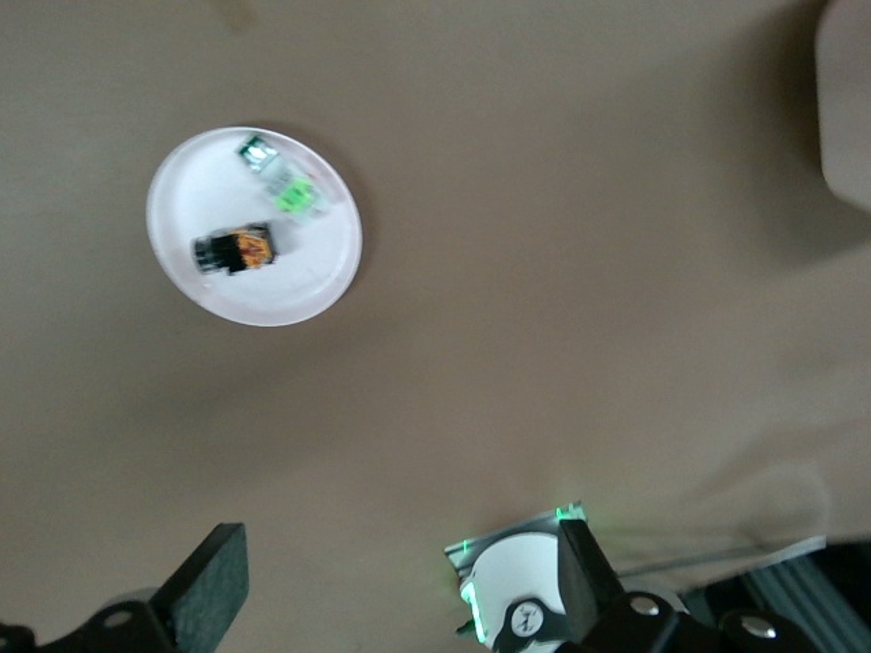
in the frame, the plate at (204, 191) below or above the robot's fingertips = Above.
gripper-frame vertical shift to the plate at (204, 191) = Up 16 cm.
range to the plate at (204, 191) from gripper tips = 41 cm.
